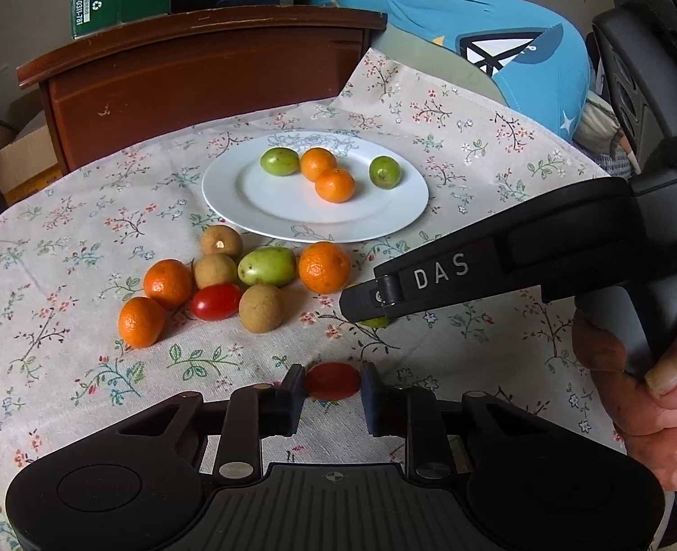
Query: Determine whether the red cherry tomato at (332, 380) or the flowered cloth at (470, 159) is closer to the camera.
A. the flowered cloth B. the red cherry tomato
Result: B
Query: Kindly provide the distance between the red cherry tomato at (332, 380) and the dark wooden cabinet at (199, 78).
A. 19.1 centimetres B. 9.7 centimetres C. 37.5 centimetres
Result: C
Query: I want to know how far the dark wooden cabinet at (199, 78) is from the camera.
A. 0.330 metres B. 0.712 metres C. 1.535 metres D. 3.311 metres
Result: A
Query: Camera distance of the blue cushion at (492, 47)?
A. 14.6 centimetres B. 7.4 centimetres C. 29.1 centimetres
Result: C
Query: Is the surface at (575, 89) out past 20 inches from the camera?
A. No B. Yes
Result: A
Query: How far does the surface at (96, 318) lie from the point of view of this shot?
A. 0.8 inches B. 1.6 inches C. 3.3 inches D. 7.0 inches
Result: D
